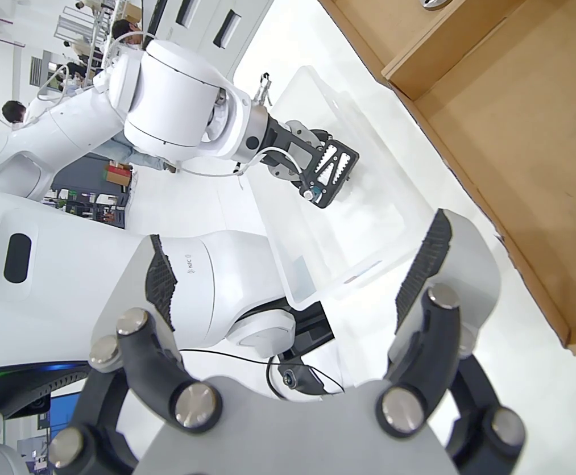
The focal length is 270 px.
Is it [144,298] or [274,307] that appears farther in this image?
[274,307]

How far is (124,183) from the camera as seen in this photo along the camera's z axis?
13.414 ft

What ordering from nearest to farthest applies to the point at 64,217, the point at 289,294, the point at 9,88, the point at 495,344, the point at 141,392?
the point at 141,392
the point at 495,344
the point at 289,294
the point at 64,217
the point at 9,88

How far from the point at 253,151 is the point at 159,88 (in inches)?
4.24

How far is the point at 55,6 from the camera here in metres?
3.957

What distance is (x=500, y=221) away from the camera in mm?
265

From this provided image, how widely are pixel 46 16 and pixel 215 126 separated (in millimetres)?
6337

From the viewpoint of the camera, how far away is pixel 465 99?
0.960ft

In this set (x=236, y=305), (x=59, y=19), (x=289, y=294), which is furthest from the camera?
(x=59, y=19)

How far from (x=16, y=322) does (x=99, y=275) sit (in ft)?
0.336

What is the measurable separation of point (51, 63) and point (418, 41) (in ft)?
21.415

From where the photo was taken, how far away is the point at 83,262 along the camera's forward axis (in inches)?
15.26

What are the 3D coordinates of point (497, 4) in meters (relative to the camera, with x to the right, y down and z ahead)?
(0.220, -0.246, 0.242)

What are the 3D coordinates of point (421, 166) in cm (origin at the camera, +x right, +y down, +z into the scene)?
(16.9, -9.1, 33.5)

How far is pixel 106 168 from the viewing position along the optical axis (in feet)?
12.888

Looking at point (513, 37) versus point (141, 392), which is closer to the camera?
point (141, 392)

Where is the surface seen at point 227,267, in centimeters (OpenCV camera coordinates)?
(-11.6, 5.7, 51.4)

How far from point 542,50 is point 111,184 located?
4742 millimetres

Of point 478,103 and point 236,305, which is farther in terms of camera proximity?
point 236,305

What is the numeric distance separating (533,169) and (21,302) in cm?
57.8

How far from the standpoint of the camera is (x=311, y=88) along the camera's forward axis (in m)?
0.398

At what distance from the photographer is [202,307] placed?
1.576 feet

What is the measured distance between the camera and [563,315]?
222 millimetres
